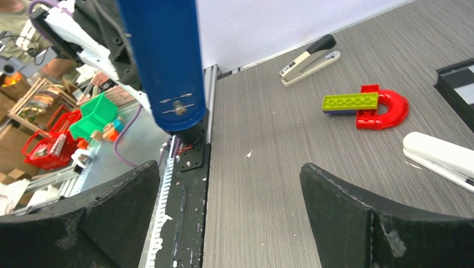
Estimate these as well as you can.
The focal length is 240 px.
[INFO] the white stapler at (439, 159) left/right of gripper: right
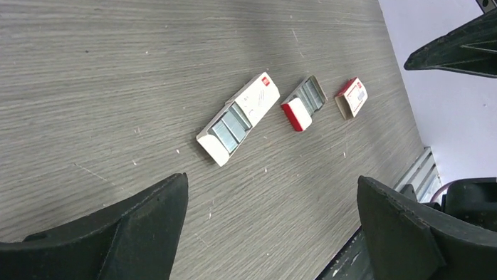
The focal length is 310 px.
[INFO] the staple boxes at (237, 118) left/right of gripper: left
